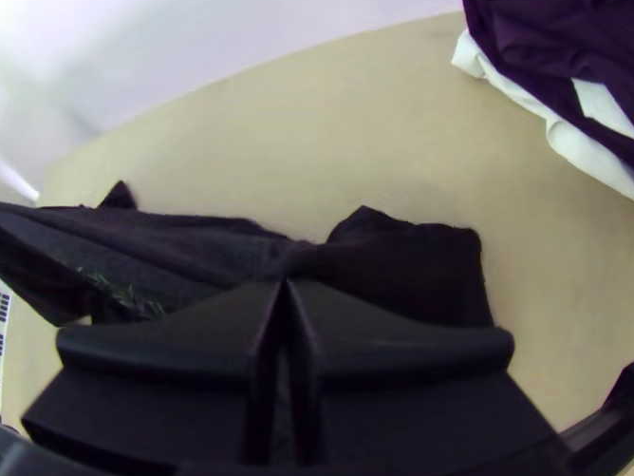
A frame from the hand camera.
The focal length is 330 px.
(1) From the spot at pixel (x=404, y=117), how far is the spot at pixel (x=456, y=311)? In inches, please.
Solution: About 7.0 inches, straight-line.
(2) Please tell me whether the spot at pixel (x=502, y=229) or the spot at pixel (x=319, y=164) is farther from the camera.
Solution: The spot at pixel (x=319, y=164) is more distant.
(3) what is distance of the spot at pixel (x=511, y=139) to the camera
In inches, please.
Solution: That's 9.0 inches.
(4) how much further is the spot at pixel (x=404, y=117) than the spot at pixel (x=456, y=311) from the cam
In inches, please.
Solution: It's 3.4 inches farther away.
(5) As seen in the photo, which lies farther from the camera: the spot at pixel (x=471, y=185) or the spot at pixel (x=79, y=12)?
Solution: The spot at pixel (x=79, y=12) is further away.
